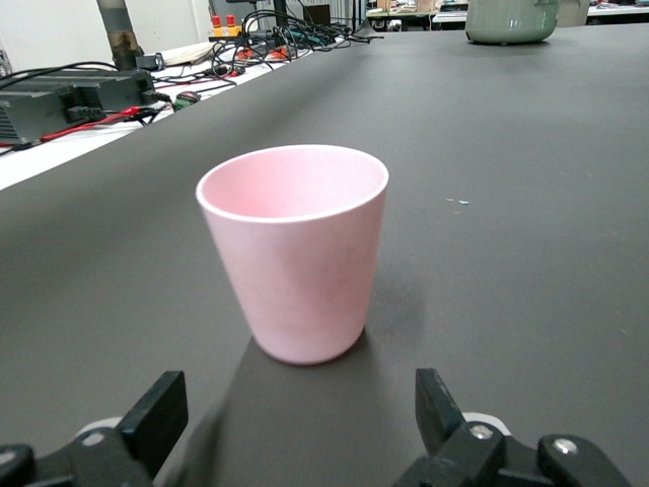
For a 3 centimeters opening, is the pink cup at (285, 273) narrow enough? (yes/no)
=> No.
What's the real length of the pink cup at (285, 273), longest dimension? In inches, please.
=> Lengthwise, the pink cup at (285, 273) comes in at around 3.9 inches.
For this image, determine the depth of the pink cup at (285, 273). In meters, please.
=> The range from the camera to the pink cup at (285, 273) is 0.142 meters.
